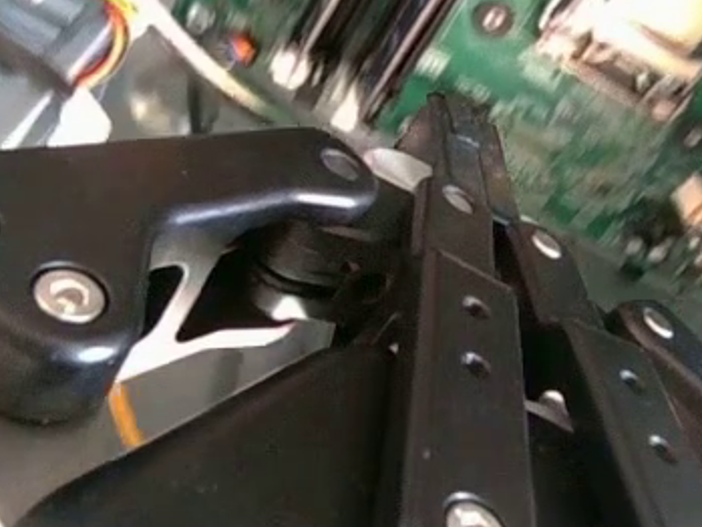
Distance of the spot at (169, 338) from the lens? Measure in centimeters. 10.4 centimetres
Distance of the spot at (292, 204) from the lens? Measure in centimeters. 10.7 centimetres
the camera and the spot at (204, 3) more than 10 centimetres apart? yes
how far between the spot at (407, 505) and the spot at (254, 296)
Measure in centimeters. 5.5 centimetres
